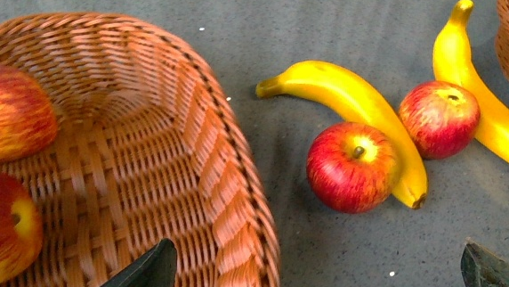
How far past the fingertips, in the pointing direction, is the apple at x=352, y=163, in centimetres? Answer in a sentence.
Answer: Depth-wise, along the approach, the apple at x=352, y=163 lies in front of the fingers by 14.9 cm.
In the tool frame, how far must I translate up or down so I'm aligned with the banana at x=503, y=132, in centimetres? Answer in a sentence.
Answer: The gripper's vertical error to the banana at x=503, y=132, expressed in its own frame, is 6.0 cm down.
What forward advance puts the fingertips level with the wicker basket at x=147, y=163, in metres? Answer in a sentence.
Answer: Moving straight along its axis, the tool tip reaches the level of the wicker basket at x=147, y=163 after 0.176 m.
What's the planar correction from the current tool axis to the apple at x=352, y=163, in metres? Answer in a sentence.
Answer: The in-plane displacement from the gripper axis to the apple at x=352, y=163 amounts to 0.041 m right and 0.049 m down.
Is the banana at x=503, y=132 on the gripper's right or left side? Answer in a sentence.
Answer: To line up with the banana at x=503, y=132, the gripper must shift right.
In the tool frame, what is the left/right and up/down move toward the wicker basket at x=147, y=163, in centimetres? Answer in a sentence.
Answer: The sideways and vertical offset from the gripper's axis to the wicker basket at x=147, y=163 is 11.8 cm left and 6.3 cm down.
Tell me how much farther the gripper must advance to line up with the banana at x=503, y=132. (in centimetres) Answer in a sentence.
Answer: The forward offset of the banana at x=503, y=132 from the gripper's fingertips along the gripper's pointing direction is 23.3 cm.
